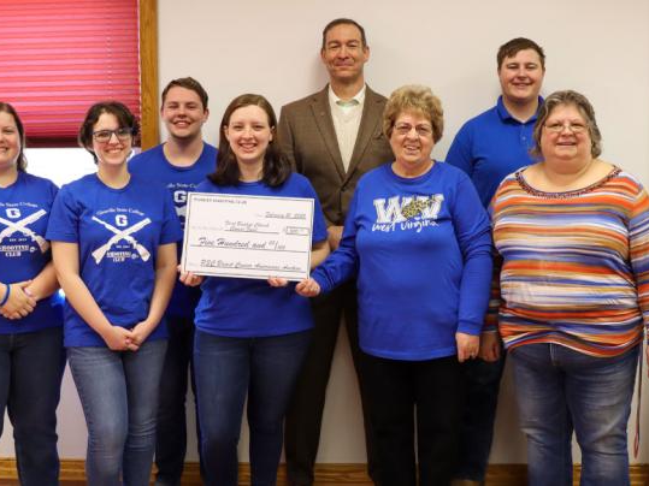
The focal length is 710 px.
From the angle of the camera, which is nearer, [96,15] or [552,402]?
[552,402]

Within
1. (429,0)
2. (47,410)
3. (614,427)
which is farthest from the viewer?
(429,0)

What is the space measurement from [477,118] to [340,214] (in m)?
0.68

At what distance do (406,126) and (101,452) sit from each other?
137 centimetres

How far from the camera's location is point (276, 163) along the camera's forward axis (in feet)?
7.73

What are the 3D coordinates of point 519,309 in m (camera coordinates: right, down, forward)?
(0.58, 0.20, 2.06)

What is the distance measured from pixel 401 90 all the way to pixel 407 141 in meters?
0.18

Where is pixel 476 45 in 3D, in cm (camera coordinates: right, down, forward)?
(64, -84, 296)

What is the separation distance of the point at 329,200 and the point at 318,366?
692 millimetres

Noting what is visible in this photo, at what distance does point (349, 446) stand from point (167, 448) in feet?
2.56

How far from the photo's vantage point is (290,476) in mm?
2965

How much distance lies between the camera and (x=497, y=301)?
2.21 metres

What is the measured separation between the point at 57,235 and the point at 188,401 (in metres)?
1.22

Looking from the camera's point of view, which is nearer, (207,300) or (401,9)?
(207,300)

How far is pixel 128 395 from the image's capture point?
7.53 ft

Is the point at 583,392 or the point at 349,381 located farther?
the point at 349,381

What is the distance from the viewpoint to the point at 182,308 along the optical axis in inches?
106

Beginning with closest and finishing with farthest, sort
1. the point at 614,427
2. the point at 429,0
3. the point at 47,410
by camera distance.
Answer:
the point at 614,427 < the point at 47,410 < the point at 429,0

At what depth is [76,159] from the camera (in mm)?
3307

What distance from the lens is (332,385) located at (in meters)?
3.11

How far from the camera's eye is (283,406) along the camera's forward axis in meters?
2.38

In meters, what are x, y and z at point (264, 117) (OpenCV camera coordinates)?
(-0.19, -0.41, 2.30)

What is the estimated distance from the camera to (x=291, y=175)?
7.81 ft
